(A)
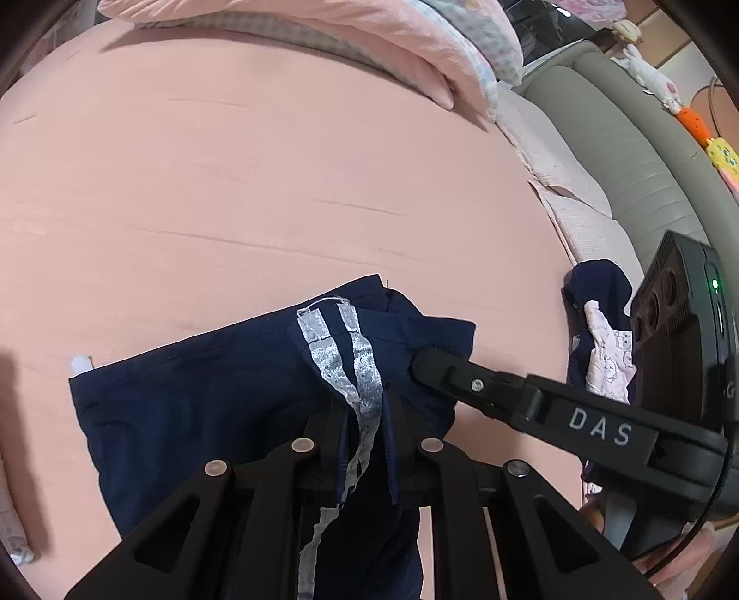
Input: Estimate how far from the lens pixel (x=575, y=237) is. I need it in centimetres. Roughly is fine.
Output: I'd estimate 41 cm.
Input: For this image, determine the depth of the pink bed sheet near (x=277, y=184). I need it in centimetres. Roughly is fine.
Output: The depth is 22 cm.
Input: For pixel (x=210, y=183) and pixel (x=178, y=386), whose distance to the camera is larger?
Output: I'd go with pixel (x=210, y=183).
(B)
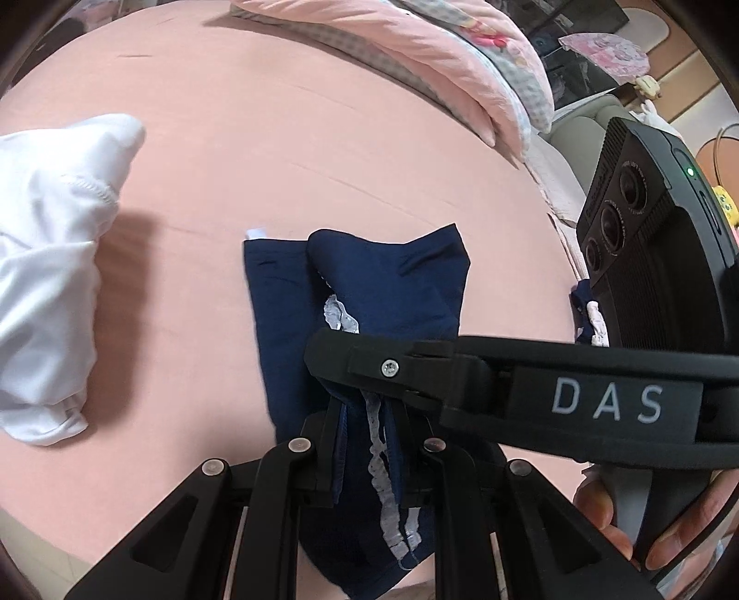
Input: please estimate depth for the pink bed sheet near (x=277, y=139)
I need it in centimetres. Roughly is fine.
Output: Around 26 cm.
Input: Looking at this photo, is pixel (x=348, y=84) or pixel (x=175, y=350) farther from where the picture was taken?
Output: Pixel (x=348, y=84) is more distant.
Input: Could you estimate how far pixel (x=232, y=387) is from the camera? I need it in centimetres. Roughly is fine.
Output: Close to 16 cm.
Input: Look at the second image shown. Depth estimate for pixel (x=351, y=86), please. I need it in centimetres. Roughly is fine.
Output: I'd say 38 cm.
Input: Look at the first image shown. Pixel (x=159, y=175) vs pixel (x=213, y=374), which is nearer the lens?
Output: That's pixel (x=213, y=374).
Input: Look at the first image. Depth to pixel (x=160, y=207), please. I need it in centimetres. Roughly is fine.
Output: About 17 cm.
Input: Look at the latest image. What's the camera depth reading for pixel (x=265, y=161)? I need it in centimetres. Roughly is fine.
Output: Roughly 24 cm.
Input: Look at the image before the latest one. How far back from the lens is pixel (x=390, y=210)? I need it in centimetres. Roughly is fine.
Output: It's roughly 26 cm from the lens.
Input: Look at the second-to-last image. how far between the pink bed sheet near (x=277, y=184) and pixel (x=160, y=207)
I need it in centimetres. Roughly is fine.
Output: Roughly 10 cm.
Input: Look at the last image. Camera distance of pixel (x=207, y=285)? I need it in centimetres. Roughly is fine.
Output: I'd estimate 17 cm.
